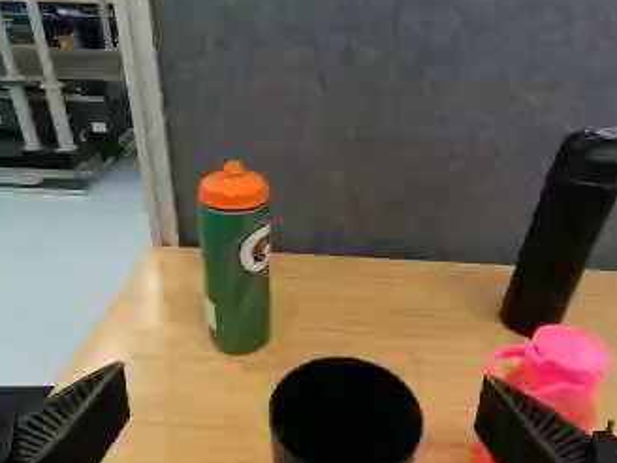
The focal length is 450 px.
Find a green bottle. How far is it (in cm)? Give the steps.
Pixel: (237, 283)
Edges: (229, 160), (243, 354)
Apparent size = sqrt((243 - 229)^2 + (354 - 160)^2) = 195 px
Actual size ≈ 22.2 cm
Distance from the camera = focal length * actual size / apparent size = 450 * 22.2 / 195 = 51.2 cm
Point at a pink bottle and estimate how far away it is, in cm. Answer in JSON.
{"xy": [552, 377], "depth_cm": 29.7}
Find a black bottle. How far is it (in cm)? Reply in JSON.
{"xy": [561, 234], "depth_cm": 51.0}
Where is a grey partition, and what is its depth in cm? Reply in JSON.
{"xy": [435, 74], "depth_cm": 61.1}
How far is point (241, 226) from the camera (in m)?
0.441
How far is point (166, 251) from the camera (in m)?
0.743
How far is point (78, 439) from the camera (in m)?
0.143
